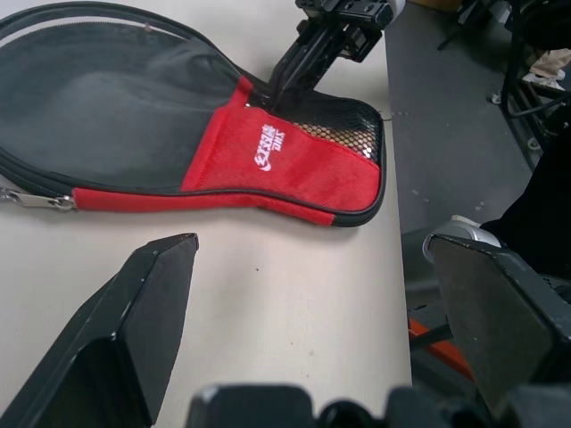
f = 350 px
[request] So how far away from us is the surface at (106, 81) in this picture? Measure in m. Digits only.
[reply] 0.23
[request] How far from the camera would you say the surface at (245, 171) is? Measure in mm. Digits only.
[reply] 217
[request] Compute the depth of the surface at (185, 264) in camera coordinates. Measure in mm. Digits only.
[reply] 94
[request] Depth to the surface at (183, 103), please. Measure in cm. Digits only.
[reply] 25
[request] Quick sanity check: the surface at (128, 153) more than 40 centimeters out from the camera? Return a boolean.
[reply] false
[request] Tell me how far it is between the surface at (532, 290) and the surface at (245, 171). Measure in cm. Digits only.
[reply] 17
